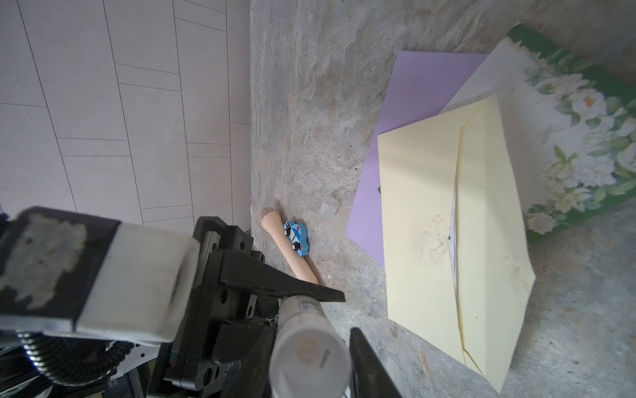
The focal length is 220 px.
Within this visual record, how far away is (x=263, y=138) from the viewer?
0.572m

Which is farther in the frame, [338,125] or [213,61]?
[213,61]

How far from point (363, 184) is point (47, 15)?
2.285 feet

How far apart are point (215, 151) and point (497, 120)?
2.215ft

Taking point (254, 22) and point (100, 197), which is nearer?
point (254, 22)

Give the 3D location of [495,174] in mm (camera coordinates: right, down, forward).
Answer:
(140, -27, 166)

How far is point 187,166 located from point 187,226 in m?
0.176

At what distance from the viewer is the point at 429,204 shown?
0.220 metres

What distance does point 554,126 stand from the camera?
14.7 cm

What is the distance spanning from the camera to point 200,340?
118 mm

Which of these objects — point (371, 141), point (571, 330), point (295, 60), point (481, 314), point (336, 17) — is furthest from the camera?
point (295, 60)

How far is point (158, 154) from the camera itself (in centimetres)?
61.3

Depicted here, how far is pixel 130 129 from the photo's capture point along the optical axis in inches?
22.35

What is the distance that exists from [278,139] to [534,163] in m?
0.433

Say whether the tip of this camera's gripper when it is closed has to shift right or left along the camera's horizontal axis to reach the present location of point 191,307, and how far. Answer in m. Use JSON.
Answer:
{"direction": "left", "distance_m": 0.064}

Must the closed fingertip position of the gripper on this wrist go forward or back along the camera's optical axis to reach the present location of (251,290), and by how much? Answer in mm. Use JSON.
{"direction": "forward", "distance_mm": 39}

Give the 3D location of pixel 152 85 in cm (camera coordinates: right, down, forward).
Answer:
(-38.8, -30.4, 55.9)

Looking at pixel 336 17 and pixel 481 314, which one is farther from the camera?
pixel 336 17

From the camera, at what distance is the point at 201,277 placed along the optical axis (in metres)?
0.135

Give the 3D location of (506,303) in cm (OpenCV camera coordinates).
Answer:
(13.9, 5.7, 15.4)

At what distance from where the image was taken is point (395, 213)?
259mm

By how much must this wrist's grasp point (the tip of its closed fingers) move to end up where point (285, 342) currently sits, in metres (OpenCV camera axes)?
(-0.006, -0.009, -0.018)

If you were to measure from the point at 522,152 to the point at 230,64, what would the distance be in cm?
69.0

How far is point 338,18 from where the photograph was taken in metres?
0.309

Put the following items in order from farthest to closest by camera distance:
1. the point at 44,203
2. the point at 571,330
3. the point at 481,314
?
1. the point at 44,203
2. the point at 481,314
3. the point at 571,330

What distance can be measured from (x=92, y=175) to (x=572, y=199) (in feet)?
2.709

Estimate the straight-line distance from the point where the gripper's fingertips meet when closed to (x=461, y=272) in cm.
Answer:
18.0
